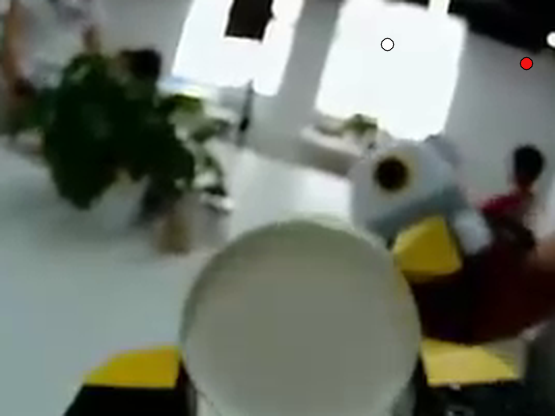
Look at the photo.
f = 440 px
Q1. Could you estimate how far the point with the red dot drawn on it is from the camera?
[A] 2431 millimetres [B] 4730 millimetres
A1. B

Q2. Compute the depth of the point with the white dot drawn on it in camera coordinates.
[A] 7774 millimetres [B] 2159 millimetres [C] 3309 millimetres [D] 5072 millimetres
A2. D

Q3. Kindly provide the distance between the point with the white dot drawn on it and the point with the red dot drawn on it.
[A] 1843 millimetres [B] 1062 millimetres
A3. A

